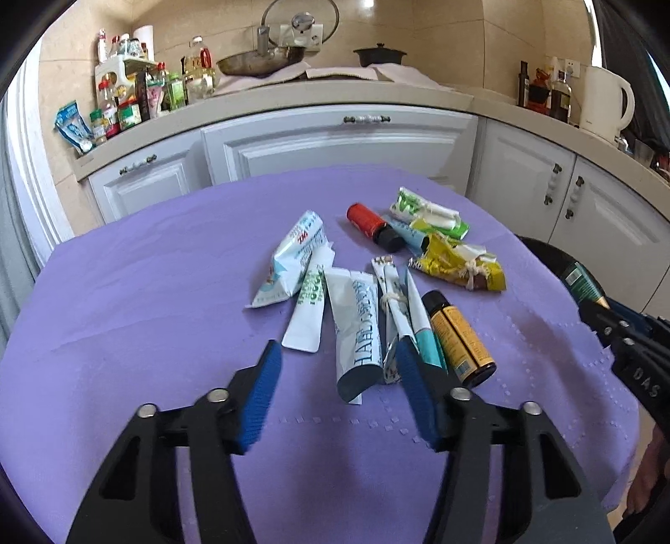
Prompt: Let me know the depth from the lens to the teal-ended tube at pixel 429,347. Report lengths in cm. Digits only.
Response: 13.9

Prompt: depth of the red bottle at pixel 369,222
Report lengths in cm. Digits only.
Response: 24.3

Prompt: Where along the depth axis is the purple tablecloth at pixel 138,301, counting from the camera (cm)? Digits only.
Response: 19.4

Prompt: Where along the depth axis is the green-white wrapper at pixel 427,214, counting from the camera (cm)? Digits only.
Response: 25.1

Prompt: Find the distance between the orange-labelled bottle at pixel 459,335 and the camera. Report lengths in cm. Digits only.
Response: 14.0

